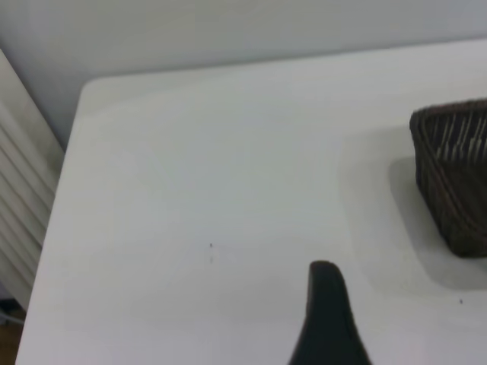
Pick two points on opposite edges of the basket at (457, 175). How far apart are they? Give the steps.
Real size ≈ 17.4 cm
Edges: (448, 104), (448, 245)
Size in the image = 245 - 104 = 141 px
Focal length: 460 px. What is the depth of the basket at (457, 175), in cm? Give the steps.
Distance = focal length · real size / size in the image = 460 · 17.4 / 141 = 56.8 cm
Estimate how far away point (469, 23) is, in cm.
78.8
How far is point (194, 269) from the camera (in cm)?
55.8
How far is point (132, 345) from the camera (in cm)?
50.6
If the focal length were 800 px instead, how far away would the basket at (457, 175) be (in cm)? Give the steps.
Distance = focal length · real size / size in the image = 800 · 17.4 / 141 = 98.7 cm
